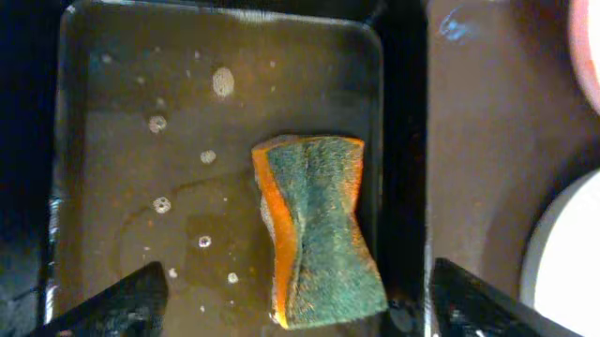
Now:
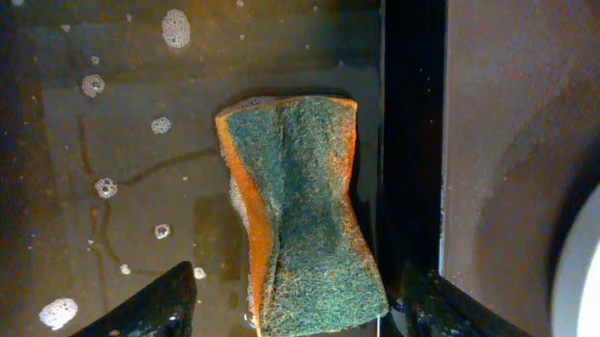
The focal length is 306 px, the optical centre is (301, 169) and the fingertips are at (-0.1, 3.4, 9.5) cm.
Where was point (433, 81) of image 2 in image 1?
[419, 128]
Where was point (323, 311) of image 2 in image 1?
[337, 304]
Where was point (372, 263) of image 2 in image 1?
[374, 267]
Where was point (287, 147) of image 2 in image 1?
[310, 174]
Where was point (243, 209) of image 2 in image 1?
[270, 223]
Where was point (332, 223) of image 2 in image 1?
[344, 233]
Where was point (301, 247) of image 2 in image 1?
[320, 252]
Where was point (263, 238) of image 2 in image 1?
[289, 245]
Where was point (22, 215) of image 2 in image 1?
[92, 225]
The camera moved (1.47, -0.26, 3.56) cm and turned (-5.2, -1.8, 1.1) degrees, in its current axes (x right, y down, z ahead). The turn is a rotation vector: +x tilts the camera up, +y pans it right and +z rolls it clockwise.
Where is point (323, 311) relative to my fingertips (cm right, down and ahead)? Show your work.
Match in image 1: (337, 304)
Lens distortion: small
Corrected for the turn = (337, 304) rotated by (5.2, 1.8, -1.1) degrees = (348, 272)
Parallax in y = 272 - 311 = -39 px
Pixels from centre = 272 - 169 = 103 px
Depth = (focal length * move down - pixels from centre * move ahead) / parallax = (306 * (-0.26) - 103 * 3.56) / (-39) = (-79.56 - 366.68) / (-39) = -446.24 / (-39) = 11.4 cm
Right of the camera = (x - centre x) * depth / focal length = (323 - 301) * 11.4 / 306 = 0.8 cm
Down from the camera = (y - centre y) * depth / focal length = (311 - 169) * 11.4 / 306 = 5.3 cm
From the fingertips = (right, down, depth) - fingertips = (0.8, 5.3, 11.4) - (-0.1, 3.4, 9.5) = (0.9, 1.9, 1.9) cm
Between the fingers? no
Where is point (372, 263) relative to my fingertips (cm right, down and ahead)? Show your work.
Match in image 1: (374, 267)
Lens distortion: small
Corrected for the turn = (374, 267) rotated by (5.2, 1.8, -1.1) degrees = (384, 236)
Parallax in y = 236 - 263 = -27 px
Pixels from centre = 236 - 169 = 67 px
Depth = (focal length * move down - pixels from centre * move ahead) / parallax = (306 * (-0.26) - 67 * 3.56) / (-27) = (-79.56 - 238.52) / (-27) = -318.08 / (-27) = 11.8 cm
Right of the camera = (x - centre x) * depth / focal length = (372 - 301) * 11.8 / 306 = 2.7 cm
Down from the camera = (y - centre y) * depth / focal length = (263 - 169) * 11.8 / 306 = 3.6 cm
From the fingertips = (right, down, depth) - fingertips = (2.7, 3.6, 11.8) - (-0.1, 3.4, 9.5) = (2.8, 0.2, 2.3) cm
Between the fingers? no
